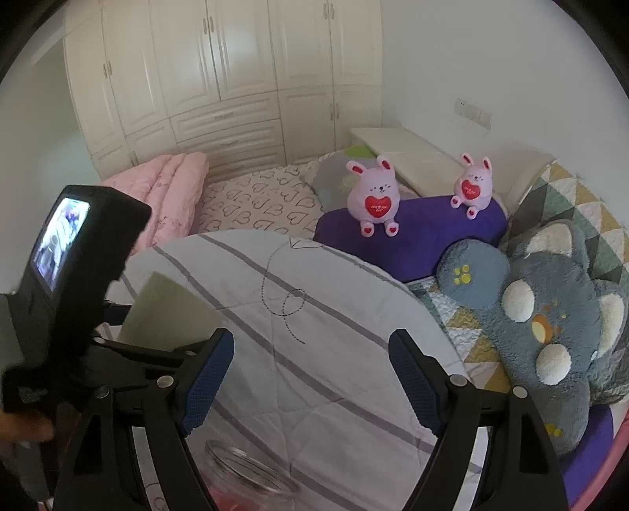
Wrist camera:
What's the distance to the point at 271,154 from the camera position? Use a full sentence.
The point at 271,154 is at a depth of 163.1 cm.
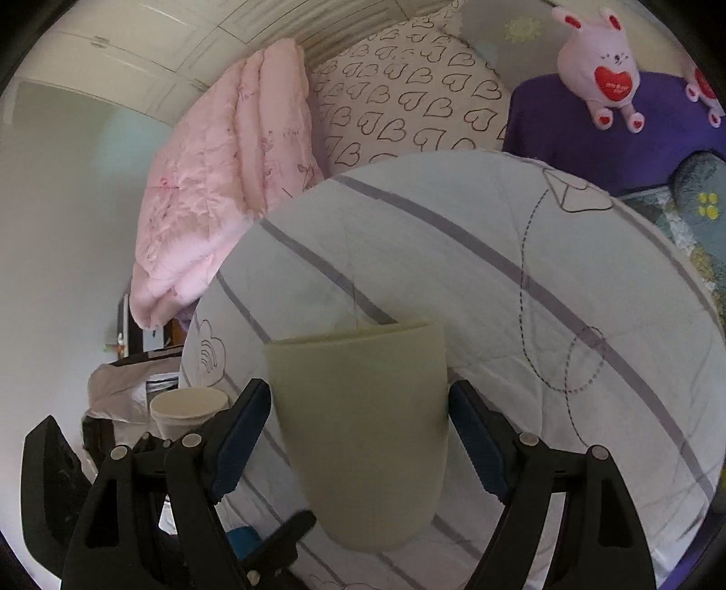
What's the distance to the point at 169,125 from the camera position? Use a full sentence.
The point at 169,125 is at a depth of 125.6 cm.
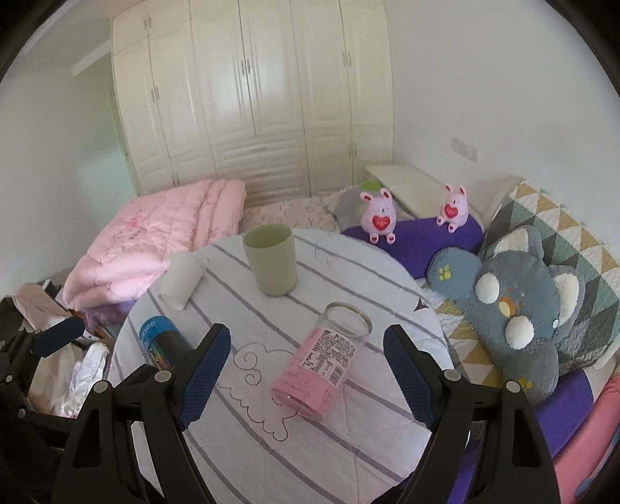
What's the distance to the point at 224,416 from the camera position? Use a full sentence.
The point at 224,416 is at a depth of 22.9 cm.
